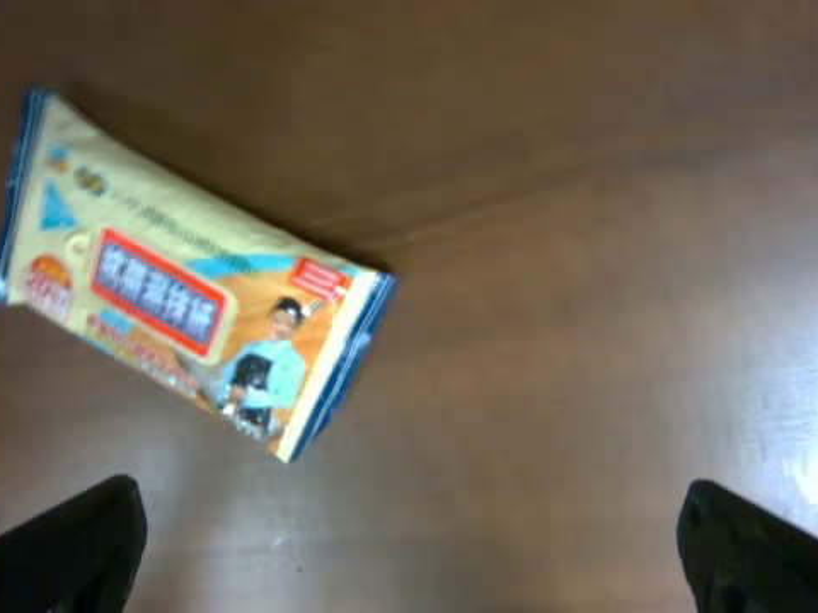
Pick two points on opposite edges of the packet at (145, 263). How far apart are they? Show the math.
Actual size ≈ 23.1 cm
Opposite edges: (9, 191), (351, 374)
Size in pixels = sqrt((351 - 9)^2 + (374 - 191)^2) = 388 px
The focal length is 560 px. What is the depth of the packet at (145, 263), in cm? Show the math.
Distance = focal length * actual size / size in pixels = 560 * 23.1 / 388 = 33.3 cm
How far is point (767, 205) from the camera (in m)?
0.256
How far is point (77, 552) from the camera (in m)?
0.077
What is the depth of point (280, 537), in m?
0.390
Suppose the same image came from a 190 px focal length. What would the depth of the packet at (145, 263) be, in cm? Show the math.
Distance = focal length * actual size / size in pixels = 190 * 23.1 / 388 = 11.3 cm
